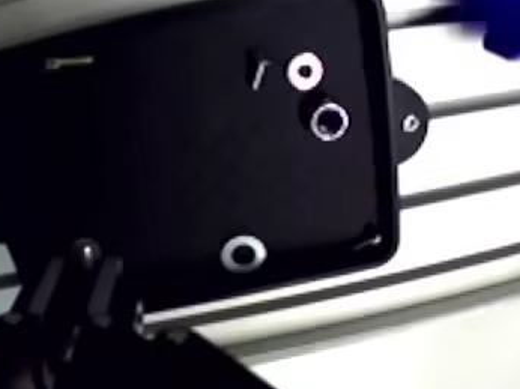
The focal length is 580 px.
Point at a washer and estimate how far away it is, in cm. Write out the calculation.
Location: (242, 253)
Opposite edges: (221, 254), (266, 254)
Span in pixels = 266 - 221 = 45 px
Real span ≈ 2.4 cm
Depth = focal length · real span / span in pixels = 580 · 2.4 / 45 = 30.9 cm
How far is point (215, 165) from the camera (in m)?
0.28
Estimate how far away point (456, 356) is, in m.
0.35
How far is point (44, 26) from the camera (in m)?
0.25
